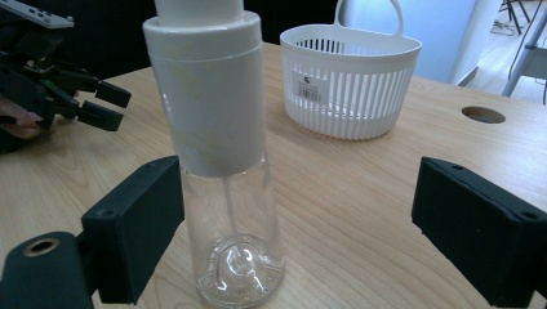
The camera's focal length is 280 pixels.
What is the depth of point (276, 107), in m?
0.404
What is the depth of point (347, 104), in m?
0.298
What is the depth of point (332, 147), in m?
0.320
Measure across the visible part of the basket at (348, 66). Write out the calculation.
Real span ~ 13.9 cm
Edges: (284, 70), (413, 70)
Span in pixels = 413 - 284 = 129 px
